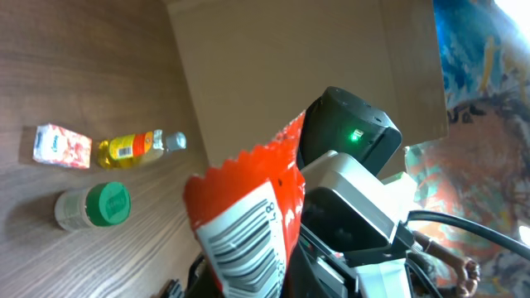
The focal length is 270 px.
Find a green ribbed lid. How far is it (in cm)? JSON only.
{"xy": [109, 197], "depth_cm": 39.5}
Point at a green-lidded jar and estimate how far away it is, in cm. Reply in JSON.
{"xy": [93, 207], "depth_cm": 37.5}
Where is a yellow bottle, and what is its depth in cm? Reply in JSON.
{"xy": [127, 151], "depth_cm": 48.0}
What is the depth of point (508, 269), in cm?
212.7
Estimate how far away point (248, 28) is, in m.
0.855
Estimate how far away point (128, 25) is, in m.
0.658
